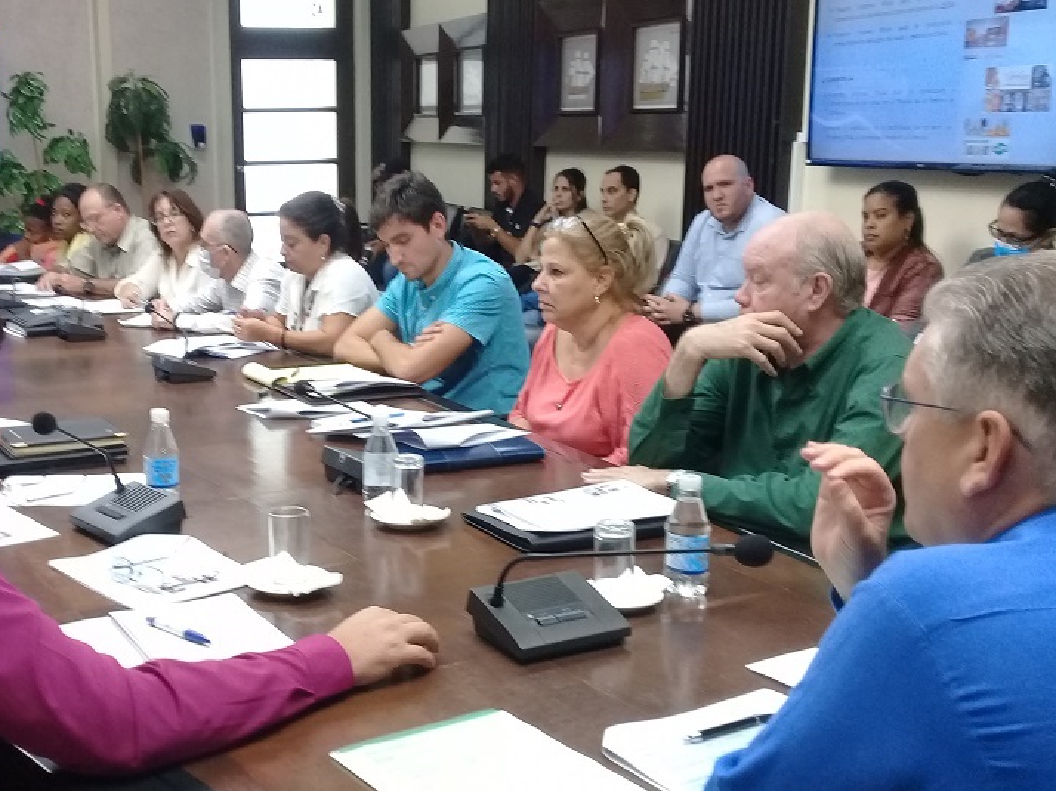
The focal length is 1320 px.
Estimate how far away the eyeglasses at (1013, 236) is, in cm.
373.0
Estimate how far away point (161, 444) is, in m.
2.274
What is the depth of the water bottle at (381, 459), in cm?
230.4
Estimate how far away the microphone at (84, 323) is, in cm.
426.6
